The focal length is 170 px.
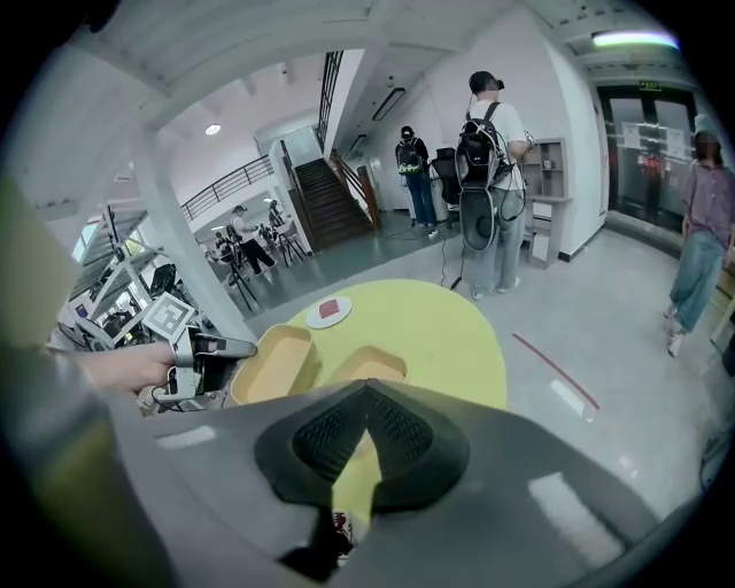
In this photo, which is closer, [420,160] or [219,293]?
[219,293]

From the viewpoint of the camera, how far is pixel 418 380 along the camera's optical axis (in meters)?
0.276

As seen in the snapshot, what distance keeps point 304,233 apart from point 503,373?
3.481 metres

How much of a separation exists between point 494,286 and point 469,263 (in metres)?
0.563

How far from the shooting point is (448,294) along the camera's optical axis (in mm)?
447

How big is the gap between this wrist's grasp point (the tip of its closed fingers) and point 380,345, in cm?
27.2

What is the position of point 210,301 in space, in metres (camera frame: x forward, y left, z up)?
(1.341, 1.521, -0.067)

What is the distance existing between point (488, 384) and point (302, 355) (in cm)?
33.2

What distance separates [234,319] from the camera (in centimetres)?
158.2

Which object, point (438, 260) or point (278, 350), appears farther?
point (438, 260)

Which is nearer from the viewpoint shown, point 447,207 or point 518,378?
point 518,378

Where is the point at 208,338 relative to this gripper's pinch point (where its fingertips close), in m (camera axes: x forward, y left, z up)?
(0.113, 0.253, -0.018)

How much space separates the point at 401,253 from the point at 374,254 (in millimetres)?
379

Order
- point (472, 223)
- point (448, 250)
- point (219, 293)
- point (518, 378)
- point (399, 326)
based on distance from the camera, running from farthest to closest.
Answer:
point (448, 250) → point (219, 293) → point (472, 223) → point (518, 378) → point (399, 326)

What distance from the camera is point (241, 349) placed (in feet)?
0.845

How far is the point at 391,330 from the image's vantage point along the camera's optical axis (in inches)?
15.71

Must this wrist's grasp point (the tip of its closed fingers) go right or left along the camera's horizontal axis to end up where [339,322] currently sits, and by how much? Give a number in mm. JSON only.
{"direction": "left", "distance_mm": 73}

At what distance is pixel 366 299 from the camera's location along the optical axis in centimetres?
53.8

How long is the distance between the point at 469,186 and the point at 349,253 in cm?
185.8

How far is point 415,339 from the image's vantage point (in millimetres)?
356

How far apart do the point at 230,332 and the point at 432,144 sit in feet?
13.548

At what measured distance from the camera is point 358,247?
2.694 m

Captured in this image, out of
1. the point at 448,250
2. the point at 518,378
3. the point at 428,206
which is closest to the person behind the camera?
the point at 518,378

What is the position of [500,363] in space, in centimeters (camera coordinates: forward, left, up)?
(24.5, -22.8, -11.9)

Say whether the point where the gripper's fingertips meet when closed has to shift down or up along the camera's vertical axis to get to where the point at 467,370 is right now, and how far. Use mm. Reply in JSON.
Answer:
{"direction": "down", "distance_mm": 78}

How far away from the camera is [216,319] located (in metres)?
1.433

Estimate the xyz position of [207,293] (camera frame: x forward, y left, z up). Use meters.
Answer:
(1.305, 1.530, 0.011)
